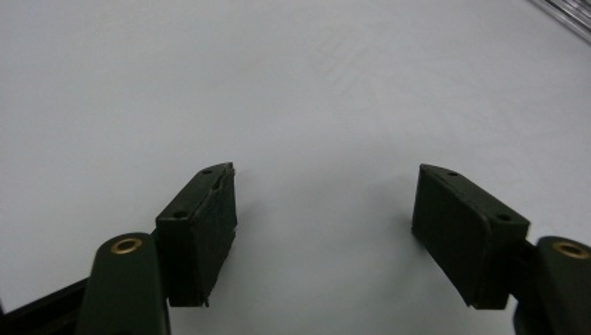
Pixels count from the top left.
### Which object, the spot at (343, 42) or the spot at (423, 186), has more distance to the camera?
The spot at (343, 42)

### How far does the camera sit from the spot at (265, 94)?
142 mm

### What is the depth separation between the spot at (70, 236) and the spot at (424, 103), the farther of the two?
29 mm

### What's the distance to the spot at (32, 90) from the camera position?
145 mm

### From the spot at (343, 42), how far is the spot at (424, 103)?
54 mm

